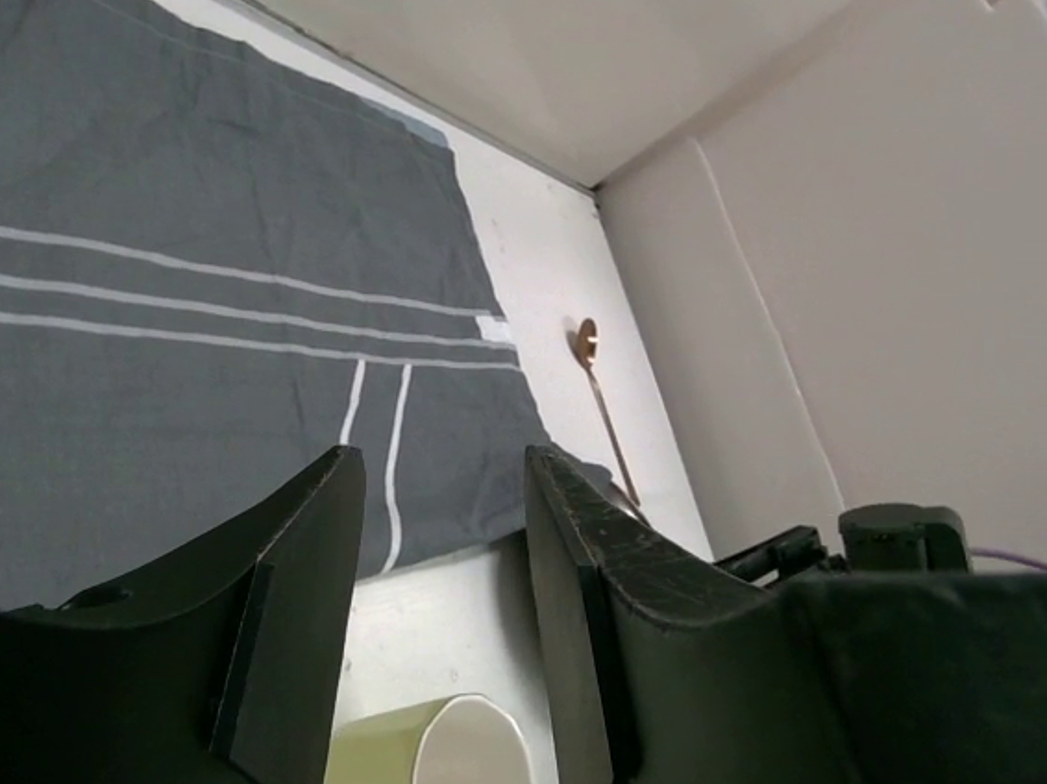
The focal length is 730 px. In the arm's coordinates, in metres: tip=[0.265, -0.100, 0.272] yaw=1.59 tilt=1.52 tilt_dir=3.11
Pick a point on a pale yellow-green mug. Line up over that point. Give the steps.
Pale yellow-green mug: pixel (452, 755)
Going straight down, the gripper lands at: (12, 671)
Gap right in the picture ~ 0.189 m
Gap up in the picture ~ -0.022 m
Picture right, in the arm's axes = (cos(yaw), sin(yaw)) = (cos(1.59), sin(1.59)) = (-0.019, 1.000)
Picture up, in the arm's axes = (-sin(yaw), cos(yaw)) = (-1.000, -0.019)
Move = gap right * picture right + gap up * picture up = 0.189 * (-0.019, 1.000) + (-0.022) * (-1.000, -0.019) = (0.018, 0.189) m
Goal = tip + move = (0.265, -0.100) + (0.018, 0.189) = (0.283, 0.089) m
Distance to move = sqrt(0.018**2 + 0.189**2) = 0.190 m
Lined up before the move (within 0.02 m)? 0.190 >= 0.02, so no
